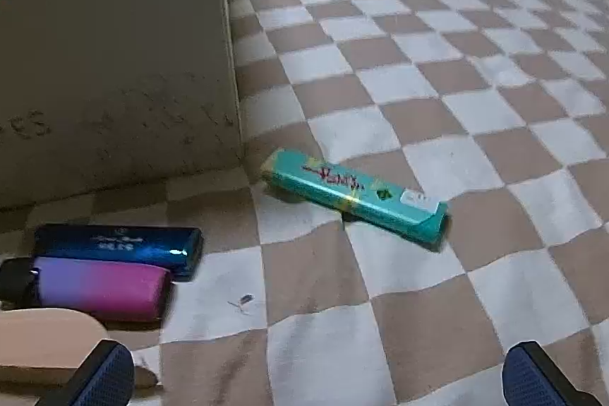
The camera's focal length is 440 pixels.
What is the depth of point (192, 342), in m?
0.143
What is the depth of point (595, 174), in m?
0.188
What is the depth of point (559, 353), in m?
0.132
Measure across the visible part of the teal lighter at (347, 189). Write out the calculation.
Physical span ≈ 8.1 cm
Endpoints: (268, 158), (443, 227)
Span in the image = √((443 − 268)² + (227 − 158)²) = 188 px
